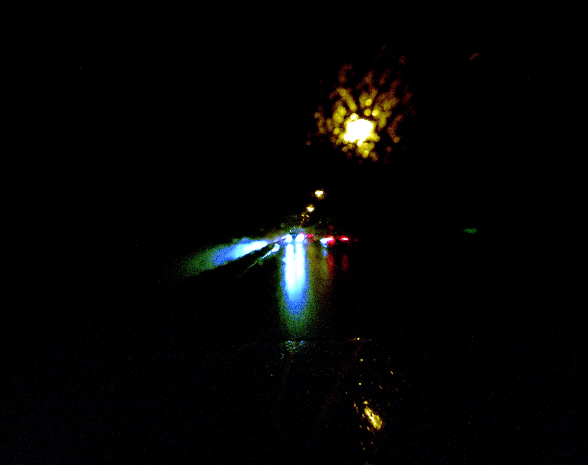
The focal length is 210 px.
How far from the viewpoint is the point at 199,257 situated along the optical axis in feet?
24.2

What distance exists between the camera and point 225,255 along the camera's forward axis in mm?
9974

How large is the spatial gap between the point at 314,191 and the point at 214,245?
1079 cm

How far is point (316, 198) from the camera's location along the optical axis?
20915mm

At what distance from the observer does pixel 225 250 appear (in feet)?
33.1

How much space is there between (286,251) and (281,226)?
95.5ft

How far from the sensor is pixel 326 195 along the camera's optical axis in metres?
19.7

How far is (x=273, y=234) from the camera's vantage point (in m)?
31.9

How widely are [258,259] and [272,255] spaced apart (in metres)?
3.54

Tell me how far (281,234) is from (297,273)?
3801 cm

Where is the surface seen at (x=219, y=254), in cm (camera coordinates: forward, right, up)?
(906, -332, -87)

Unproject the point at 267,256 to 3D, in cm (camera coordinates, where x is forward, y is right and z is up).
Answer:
(1484, -196, -159)

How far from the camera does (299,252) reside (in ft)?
54.8

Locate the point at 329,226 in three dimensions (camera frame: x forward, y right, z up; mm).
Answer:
(43396, 7163, 1844)

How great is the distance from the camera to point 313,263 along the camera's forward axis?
11.0 meters

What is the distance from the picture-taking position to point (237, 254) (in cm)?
1182

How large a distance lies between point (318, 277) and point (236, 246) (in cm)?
577
